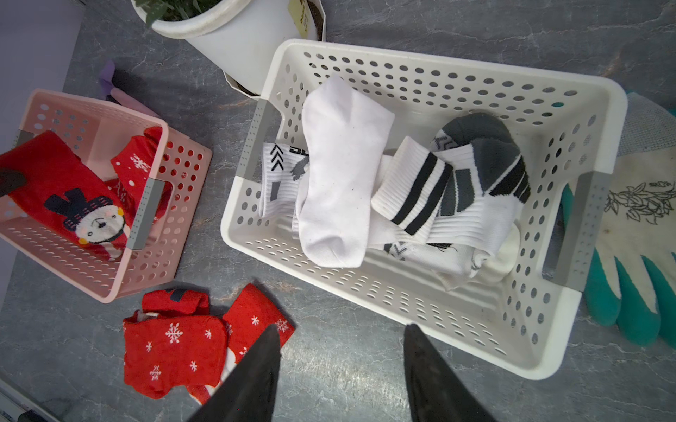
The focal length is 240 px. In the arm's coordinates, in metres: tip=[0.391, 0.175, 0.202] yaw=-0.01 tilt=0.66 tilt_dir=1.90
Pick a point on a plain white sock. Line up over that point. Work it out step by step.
Plain white sock: pixel (346, 122)
Where the gripper would land: (378, 282)
Offset right in the picture ≈ -0.024 m
Offset up in the picture ≈ 0.146 m
Picture right, in the arm's axes = (cos(yaw), sin(yaw)) = (cos(-0.01), sin(-0.01)) = (1.000, -0.010)
Picture up, in the arm's axes = (-sin(yaw), cos(yaw)) = (0.010, 1.000)
Move = offset right × picture right + offset up × picture up = -0.024 × (1.000, -0.010) + 0.146 × (0.010, 1.000) = (-0.023, 0.146) m
New position = tip + move = (0.391, 0.175) + (-0.023, 0.146) = (0.368, 0.321) m
Distance to move = √((-0.023)² + 0.146²) = 0.148 m
Lined up before the move (within 0.02 m)? 0.148 ≥ 0.02, so no
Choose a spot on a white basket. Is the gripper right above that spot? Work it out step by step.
White basket: pixel (508, 323)
Where the gripper would land: (378, 282)
Offset right in the picture ≈ 0.113 m
Offset up in the picture ≈ -0.028 m
Picture right, in the arm's axes = (cos(yaw), sin(yaw)) = (cos(-0.01), sin(-0.01)) = (1.000, -0.010)
Picture up, in the arm's axes = (-sin(yaw), cos(yaw)) = (0.010, 1.000)
Move = offset right × picture right + offset up × picture up = 0.113 × (1.000, -0.010) + (-0.028) × (0.010, 1.000) = (0.113, -0.029) m
New position = tip + move = (0.391, 0.175) + (0.113, -0.029) = (0.504, 0.146) m
Distance to move = √(0.113² + (-0.029)²) = 0.117 m
Lined up (within 0.02 m)? 0.117 ≥ 0.02, so no
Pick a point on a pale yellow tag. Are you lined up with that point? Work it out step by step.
Pale yellow tag: pixel (301, 18)
Where the gripper would land: (378, 282)
Offset right in the picture ≈ -0.080 m
Offset up in the picture ≈ 0.272 m
Picture right, in the arm's axes = (cos(yaw), sin(yaw)) = (cos(-0.01), sin(-0.01)) = (1.000, -0.010)
Picture up, in the arm's axes = (-sin(yaw), cos(yaw)) = (0.010, 1.000)
Move = offset right × picture right + offset up × picture up = -0.080 × (1.000, -0.010) + 0.272 × (0.010, 1.000) = (-0.077, 0.273) m
New position = tip + move = (0.391, 0.175) + (-0.077, 0.273) = (0.314, 0.448) m
Distance to move = √((-0.077)² + 0.273²) = 0.284 m
Lined up (within 0.02 m)? 0.284 ≥ 0.02, so no
